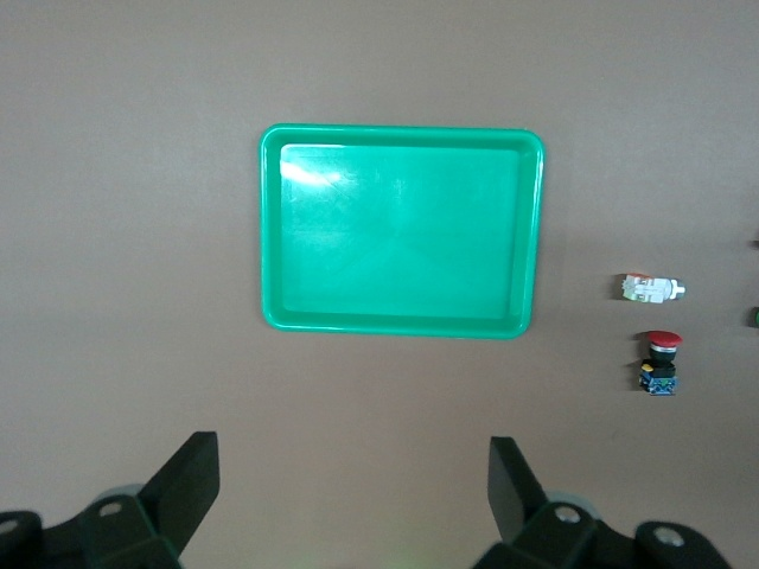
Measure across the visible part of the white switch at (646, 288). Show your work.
True size ≈ 7.5 cm
Opposite edges: (621, 286), (683, 293)
Apparent size = √((683 - 621)² + (293 - 286)²) = 62 px
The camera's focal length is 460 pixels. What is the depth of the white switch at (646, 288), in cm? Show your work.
Depth = focal length × true size / apparent size = 460 × 7.5 / 62 = 55.6 cm
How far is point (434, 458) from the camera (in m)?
0.64
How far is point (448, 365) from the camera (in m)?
0.61
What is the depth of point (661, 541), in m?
0.10
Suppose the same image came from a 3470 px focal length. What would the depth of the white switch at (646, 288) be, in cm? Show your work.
Depth = focal length × true size / apparent size = 3470 × 7.5 / 62 = 419.8 cm
